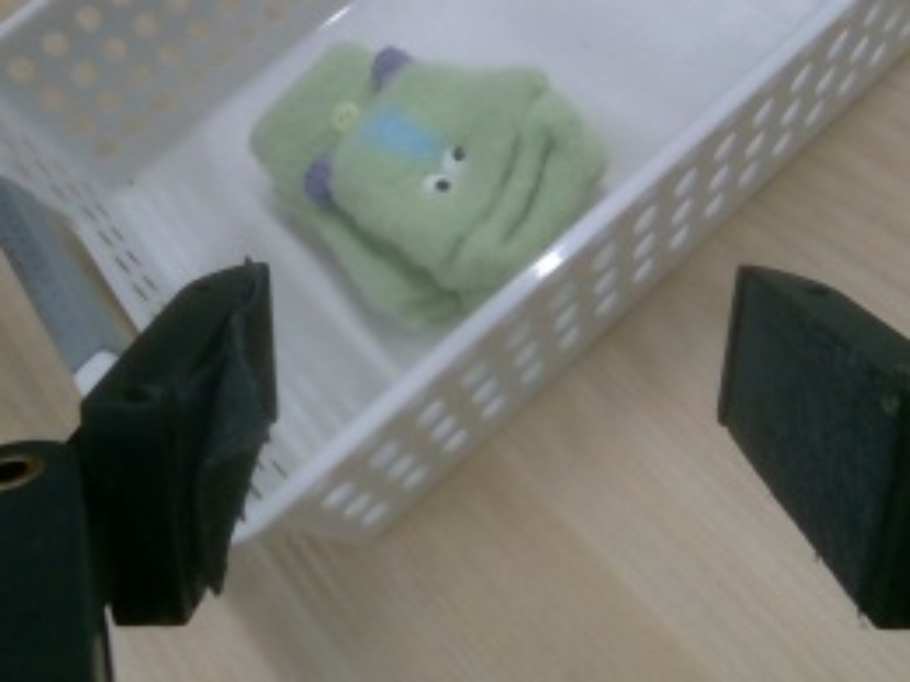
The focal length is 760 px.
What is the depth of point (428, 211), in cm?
22.5
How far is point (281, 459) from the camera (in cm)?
25.2
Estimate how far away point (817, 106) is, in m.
0.23
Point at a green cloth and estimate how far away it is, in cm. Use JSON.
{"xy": [432, 162], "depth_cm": 23.6}
